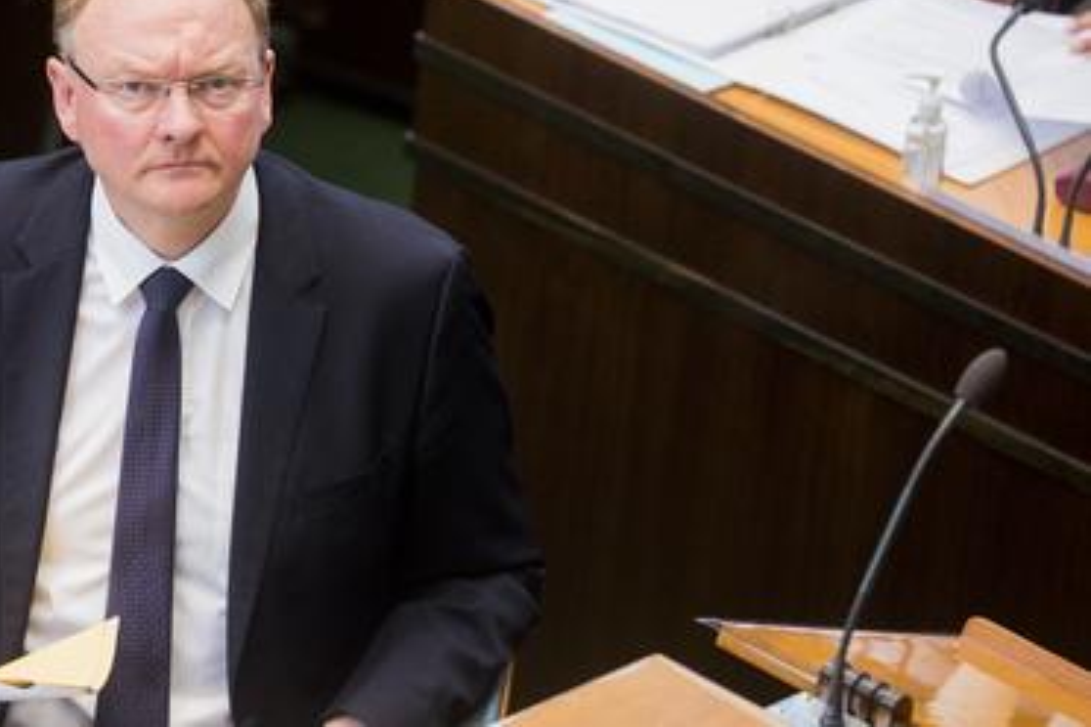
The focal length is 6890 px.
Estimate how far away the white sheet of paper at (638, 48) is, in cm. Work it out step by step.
Edge pixels: (546, 6), (725, 86)
Real span across the view: about 21.9 cm
Apparent span = sqrt((725 - 546)^2 + (86 - 6)^2) = 196 px
Depth = focal length * real span / apparent span = 6890 * 21.9 / 196 = 769.9 cm
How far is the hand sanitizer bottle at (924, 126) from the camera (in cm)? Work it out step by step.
Edge pixels: (932, 75), (919, 191)
Real span across the view: about 12.1 cm
Apparent span = sqrt((932 - 919)^2 + (191 - 75)^2) = 117 px
Depth = focal length * real span / apparent span = 6890 * 12.1 / 117 = 712.6 cm
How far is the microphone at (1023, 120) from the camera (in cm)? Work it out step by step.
Edge pixels: (1011, 5), (1033, 235)
Real span across the view: about 24.7 cm
Apparent span = sqrt((1033 - 1011)^2 + (235 - 5)^2) = 231 px
Depth = focal length * real span / apparent span = 6890 * 24.7 / 231 = 736.7 cm
